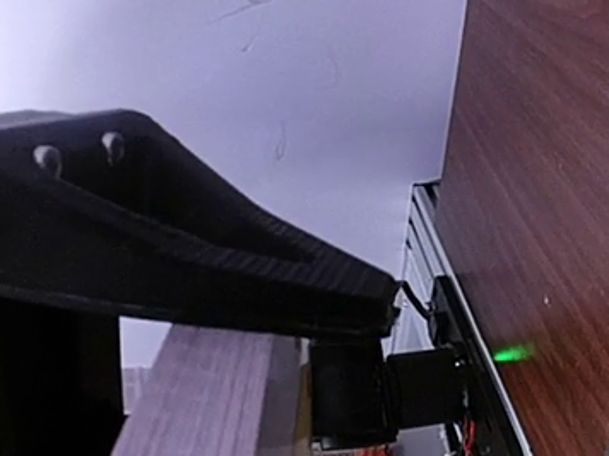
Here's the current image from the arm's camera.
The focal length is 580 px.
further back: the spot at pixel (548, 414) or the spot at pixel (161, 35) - the spot at pixel (161, 35)
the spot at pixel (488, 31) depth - 37.6 centimetres
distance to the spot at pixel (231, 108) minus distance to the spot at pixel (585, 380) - 24.8 centimetres
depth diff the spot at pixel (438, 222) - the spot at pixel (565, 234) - 23.1 centimetres
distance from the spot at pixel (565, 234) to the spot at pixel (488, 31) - 16.6 centimetres
